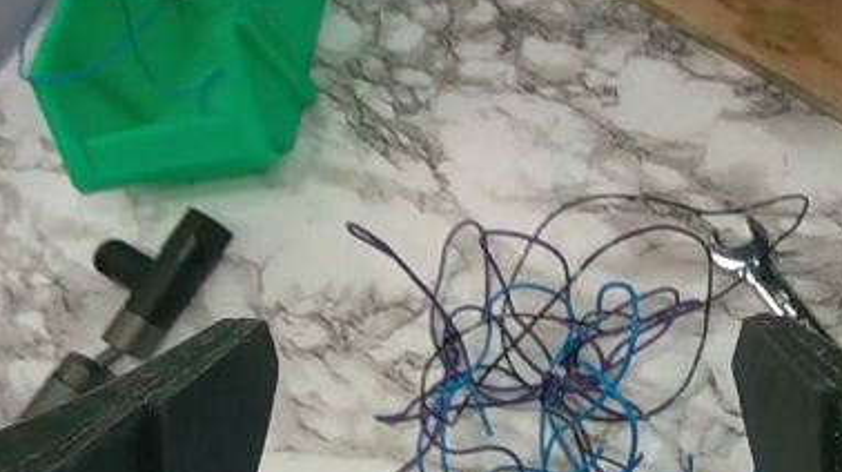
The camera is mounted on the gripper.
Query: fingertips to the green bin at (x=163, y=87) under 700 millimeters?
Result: Yes
